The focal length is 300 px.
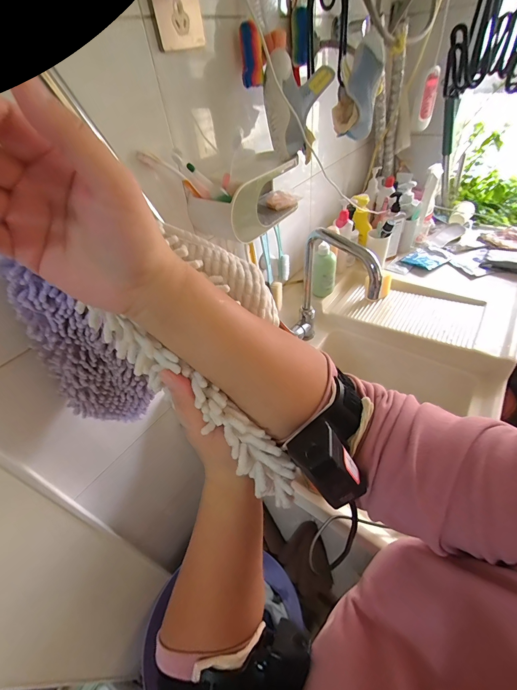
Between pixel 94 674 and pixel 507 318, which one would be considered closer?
pixel 94 674

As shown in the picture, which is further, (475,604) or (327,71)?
(327,71)

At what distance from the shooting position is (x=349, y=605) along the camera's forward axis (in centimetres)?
26.2

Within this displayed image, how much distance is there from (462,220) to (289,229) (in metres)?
0.66

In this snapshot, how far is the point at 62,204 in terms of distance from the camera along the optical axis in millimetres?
171

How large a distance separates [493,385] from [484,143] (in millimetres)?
1098

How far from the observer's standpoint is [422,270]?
958 millimetres

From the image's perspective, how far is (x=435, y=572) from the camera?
223 mm

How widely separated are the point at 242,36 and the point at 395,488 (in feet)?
2.15

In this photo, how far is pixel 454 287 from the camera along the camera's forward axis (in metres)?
0.87

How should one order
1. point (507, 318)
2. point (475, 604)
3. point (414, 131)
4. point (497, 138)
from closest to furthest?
point (475, 604)
point (507, 318)
point (414, 131)
point (497, 138)

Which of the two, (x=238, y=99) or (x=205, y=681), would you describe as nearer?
(x=205, y=681)

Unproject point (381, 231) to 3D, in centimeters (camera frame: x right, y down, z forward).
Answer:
(36.3, -33.5, 89.0)

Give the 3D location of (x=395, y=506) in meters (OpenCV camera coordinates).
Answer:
(0.104, 0.123, 0.229)

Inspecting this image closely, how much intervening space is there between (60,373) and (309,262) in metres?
0.54

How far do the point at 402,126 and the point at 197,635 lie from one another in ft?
4.23

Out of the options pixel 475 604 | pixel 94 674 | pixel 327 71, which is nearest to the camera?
pixel 475 604

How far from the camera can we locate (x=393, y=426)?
0.23 meters

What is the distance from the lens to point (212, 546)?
0.810ft

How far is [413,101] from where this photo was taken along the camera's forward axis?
89.5 centimetres

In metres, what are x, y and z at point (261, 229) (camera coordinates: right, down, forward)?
(0.006, -0.213, 0.557)

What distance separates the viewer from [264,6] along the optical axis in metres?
0.49
